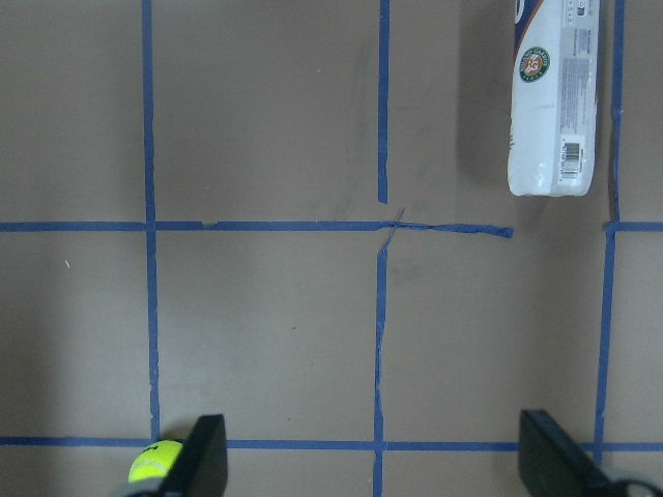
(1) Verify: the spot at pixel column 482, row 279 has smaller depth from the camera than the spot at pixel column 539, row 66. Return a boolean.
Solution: False
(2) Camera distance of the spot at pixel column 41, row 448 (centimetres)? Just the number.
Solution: 52.7
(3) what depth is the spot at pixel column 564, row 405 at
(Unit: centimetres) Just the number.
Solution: 51.2
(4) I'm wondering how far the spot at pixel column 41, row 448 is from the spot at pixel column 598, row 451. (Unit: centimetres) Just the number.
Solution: 60.6
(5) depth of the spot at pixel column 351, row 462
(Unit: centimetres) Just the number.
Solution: 52.1
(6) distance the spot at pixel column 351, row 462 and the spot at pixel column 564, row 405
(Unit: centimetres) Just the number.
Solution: 23.5
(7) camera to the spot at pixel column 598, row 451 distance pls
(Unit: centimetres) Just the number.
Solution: 51.5
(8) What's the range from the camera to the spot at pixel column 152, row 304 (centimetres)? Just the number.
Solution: 51.3
